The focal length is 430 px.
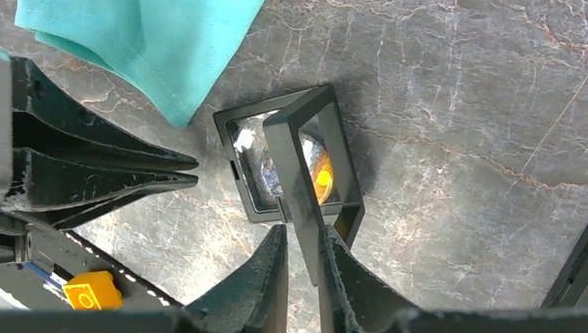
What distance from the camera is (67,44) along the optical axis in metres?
0.235

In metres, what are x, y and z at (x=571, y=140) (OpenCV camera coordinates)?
(0.124, -0.012, 0.188)

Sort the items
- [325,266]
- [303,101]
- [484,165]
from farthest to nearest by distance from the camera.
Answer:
[484,165], [303,101], [325,266]

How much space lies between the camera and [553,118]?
188 mm

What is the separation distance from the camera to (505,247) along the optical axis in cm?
21.6

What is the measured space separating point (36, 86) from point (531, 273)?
241 mm

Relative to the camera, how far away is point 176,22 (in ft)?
0.790

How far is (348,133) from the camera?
22.7 centimetres

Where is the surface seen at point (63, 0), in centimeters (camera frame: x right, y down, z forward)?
(-11.6, -8.4, 22.3)

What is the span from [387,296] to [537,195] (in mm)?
153

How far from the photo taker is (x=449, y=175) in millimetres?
215

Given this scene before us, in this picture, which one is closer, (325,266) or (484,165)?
(325,266)

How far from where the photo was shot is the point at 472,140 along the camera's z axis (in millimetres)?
205

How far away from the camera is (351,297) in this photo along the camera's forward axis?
0.273 feet

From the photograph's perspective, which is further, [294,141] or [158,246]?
[158,246]

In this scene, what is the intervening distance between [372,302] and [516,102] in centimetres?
15.1

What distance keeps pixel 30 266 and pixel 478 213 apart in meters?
0.367

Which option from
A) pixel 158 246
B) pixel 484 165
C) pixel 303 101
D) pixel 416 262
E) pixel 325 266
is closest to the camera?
pixel 325 266

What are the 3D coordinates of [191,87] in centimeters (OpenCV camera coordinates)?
(-5.8, -4.5, 25.0)

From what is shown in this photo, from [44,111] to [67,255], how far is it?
0.764 feet

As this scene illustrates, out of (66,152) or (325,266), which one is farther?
(66,152)

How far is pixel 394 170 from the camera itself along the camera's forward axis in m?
0.225

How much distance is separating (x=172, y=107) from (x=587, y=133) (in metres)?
0.215
